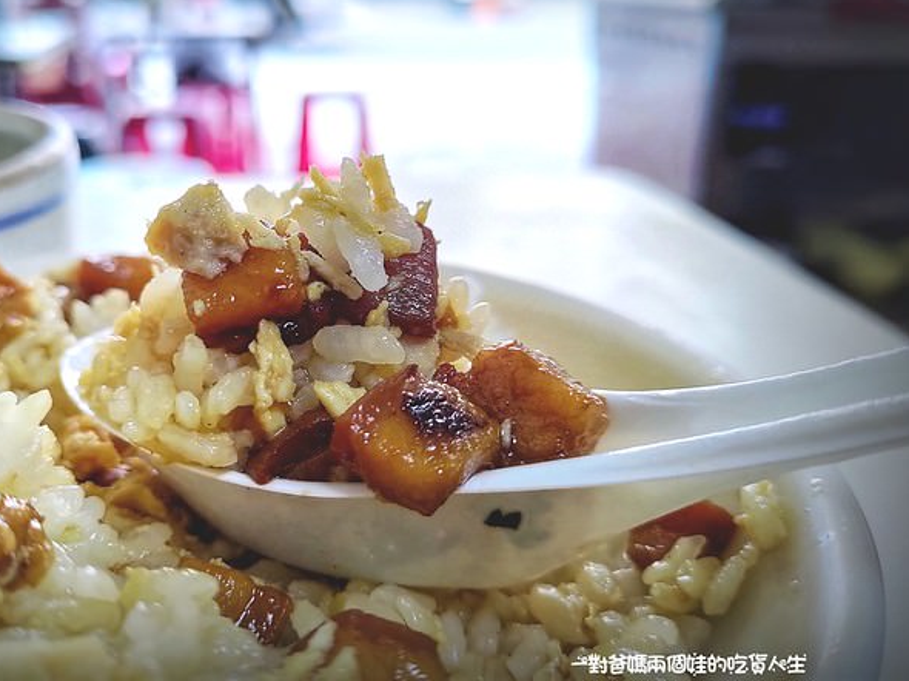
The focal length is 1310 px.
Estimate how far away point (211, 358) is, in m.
0.15
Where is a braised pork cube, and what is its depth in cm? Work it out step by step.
Location: (415, 439)
Edges: (333, 432), (498, 447)
Size in the image = sqrt((498 - 333)^2 + (447 - 432)^2) = 166 px
True size: about 1.7 cm
Distance = focal length * true size / size in the image = 1310 * 1.7 / 166 = 13.4 cm
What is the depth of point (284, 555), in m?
0.15
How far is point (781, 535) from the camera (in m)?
0.14
